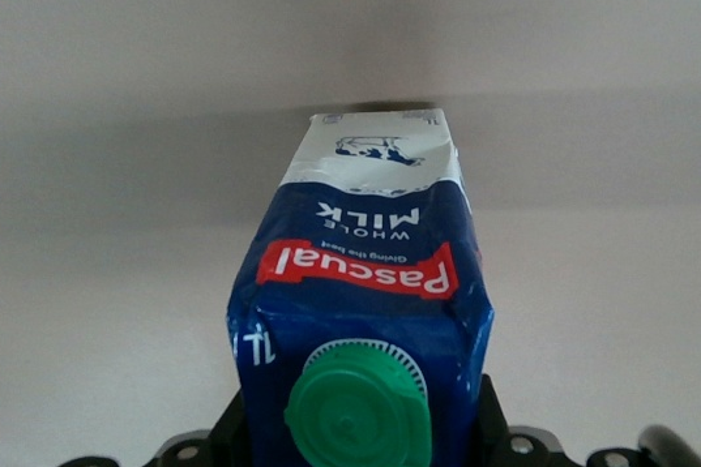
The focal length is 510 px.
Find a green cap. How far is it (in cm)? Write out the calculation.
Pixel: (355, 414)
Edges: (291, 430), (424, 398)
Size in pixels = sqrt((424 - 291)^2 + (430 - 398)^2) = 137 px
Physical size: about 3.1 cm
Distance from the camera = focal length * physical size / size in pixels = 510 * 3.1 / 137 = 11.5 cm
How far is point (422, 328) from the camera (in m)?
0.115
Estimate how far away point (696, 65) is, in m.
0.287
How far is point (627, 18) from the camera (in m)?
0.275
